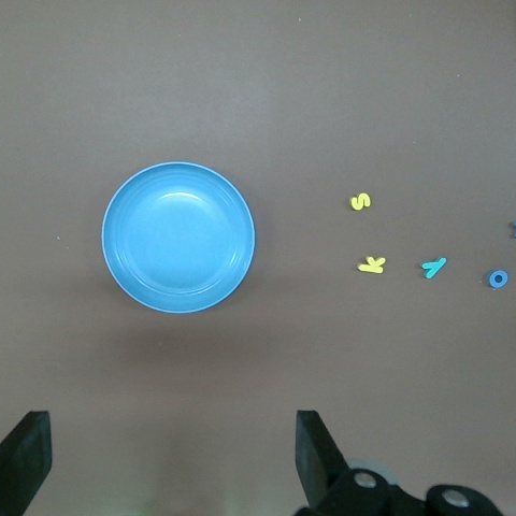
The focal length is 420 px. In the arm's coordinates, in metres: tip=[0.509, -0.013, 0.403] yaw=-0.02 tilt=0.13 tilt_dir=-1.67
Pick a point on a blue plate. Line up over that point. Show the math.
Blue plate: pixel (177, 226)
Where the gripper would land: (196, 243)
Error right in the picture: about -0.024 m
Error up in the picture: about 0.024 m
Picture right, in the arm's axes = (cos(yaw), sin(yaw)) = (cos(-0.02), sin(-0.02)) = (1.000, -0.020)
Picture up, in the arm's axes = (-sin(yaw), cos(yaw)) = (0.020, 1.000)
Move = error right * picture right + error up * picture up = -0.024 * (1.000, -0.020) + 0.024 * (0.020, 1.000) = (-0.024, 0.024) m
Target = tip + move = (0.509, -0.013) + (-0.024, 0.024) = (0.485, 0.011) m
Distance to move = sqrt((-0.024)^2 + 0.024^2) = 0.034 m
Lined up before moving (within 0.02 m)? 0.034 >= 0.02, so no
